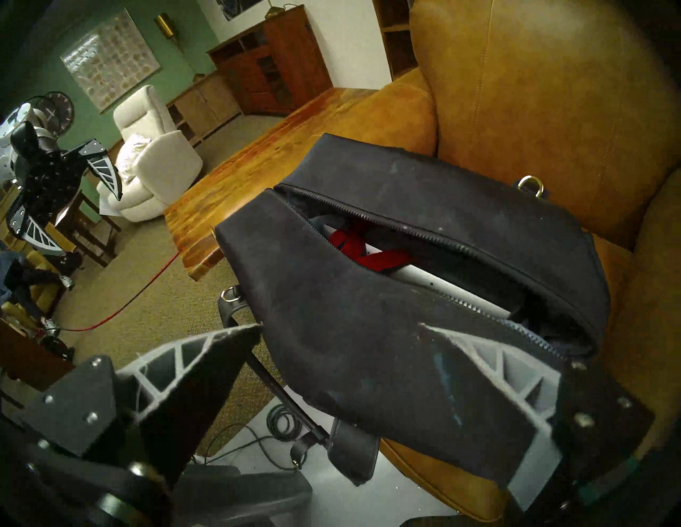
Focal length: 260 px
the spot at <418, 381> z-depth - 17cm
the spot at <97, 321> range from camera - 177cm
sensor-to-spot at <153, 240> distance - 216cm
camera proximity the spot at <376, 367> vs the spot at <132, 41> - the spot at <376, 367>
